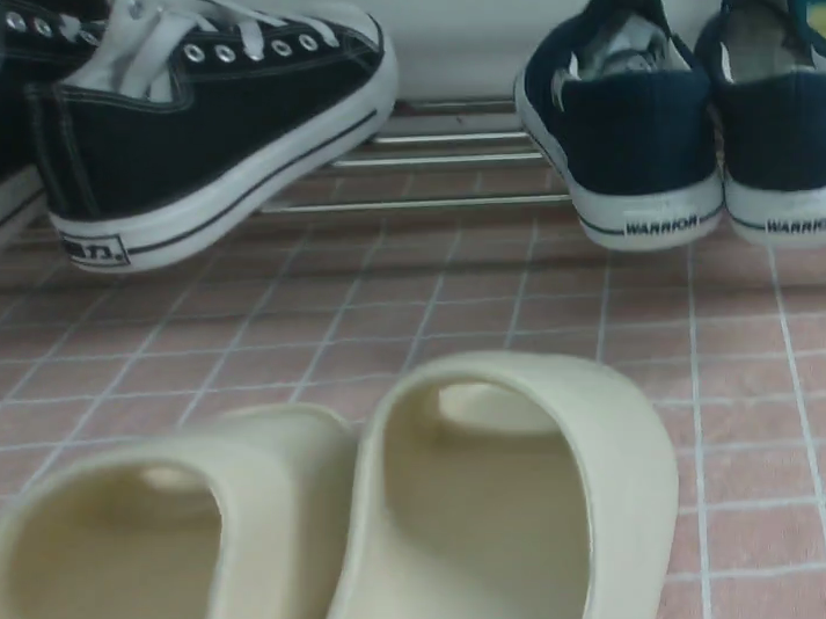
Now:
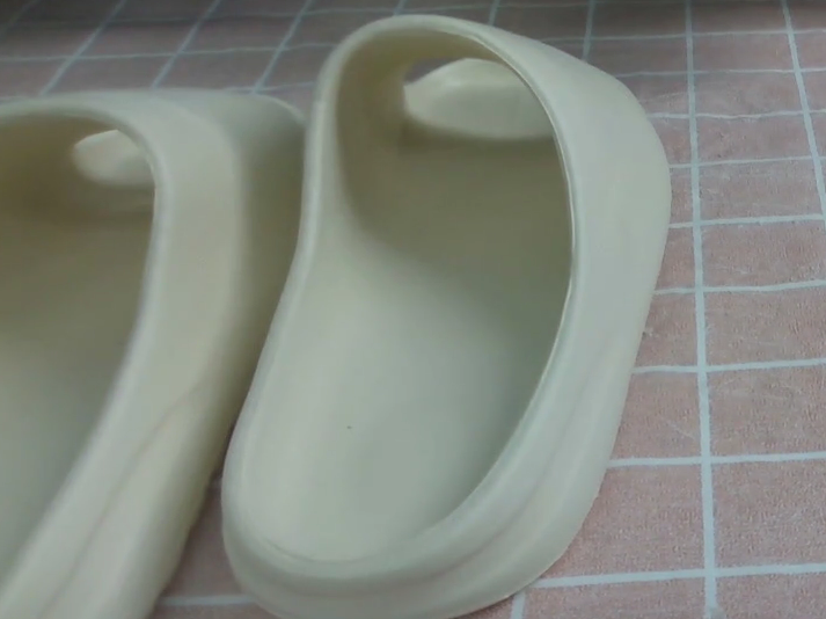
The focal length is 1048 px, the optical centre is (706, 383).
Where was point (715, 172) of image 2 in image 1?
[717, 456]
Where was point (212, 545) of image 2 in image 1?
out of view
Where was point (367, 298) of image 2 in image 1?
[404, 598]
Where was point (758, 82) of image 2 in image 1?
[755, 367]
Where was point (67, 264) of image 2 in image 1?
[134, 574]
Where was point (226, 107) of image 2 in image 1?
[283, 434]
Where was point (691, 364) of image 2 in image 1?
out of view
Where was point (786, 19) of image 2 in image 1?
[779, 305]
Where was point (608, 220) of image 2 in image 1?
[623, 524]
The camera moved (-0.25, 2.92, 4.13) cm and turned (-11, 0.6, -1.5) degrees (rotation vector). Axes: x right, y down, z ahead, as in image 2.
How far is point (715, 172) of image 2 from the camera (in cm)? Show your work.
Match in image 1: (717, 456)
Lens distortion: small
Without the rotation = (717, 456) rotated by (11, -0.6, 1.5) degrees = (707, 254)
Disparity in y = 254 - 172 = 82 px
Pixels from centre = 254 - 383 = -129 px
Depth = (focal length * move down - pixels from centre * move ahead) / disparity = (1048 * 2.92 - (-129) * 4.13) / 82 = (3060.16 - (-532.77)) / 82 = 3592.93 / 82 = 43.8 cm
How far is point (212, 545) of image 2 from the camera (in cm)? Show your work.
Match in image 1: out of view, so can't triangulate
Estimated depth ≈ 30.4 cm
